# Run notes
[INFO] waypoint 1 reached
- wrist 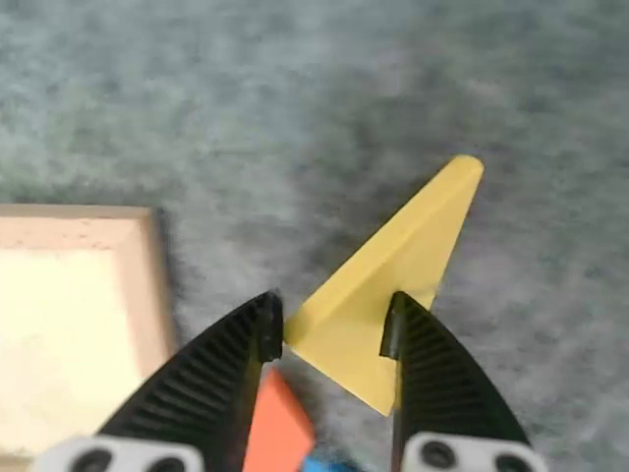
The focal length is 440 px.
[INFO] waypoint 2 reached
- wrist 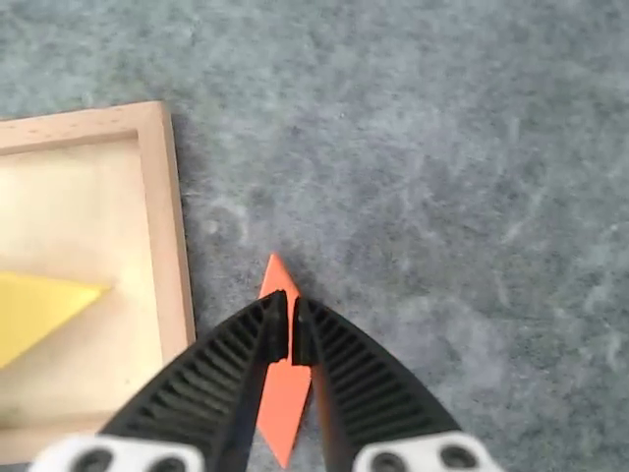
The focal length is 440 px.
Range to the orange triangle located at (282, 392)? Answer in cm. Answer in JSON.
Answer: {"estimate_cm": 15.5}
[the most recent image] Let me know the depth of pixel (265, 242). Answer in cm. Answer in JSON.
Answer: {"estimate_cm": 16.4}
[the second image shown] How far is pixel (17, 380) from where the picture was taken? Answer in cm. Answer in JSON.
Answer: {"estimate_cm": 16.3}
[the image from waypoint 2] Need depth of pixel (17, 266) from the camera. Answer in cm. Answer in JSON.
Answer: {"estimate_cm": 16.4}
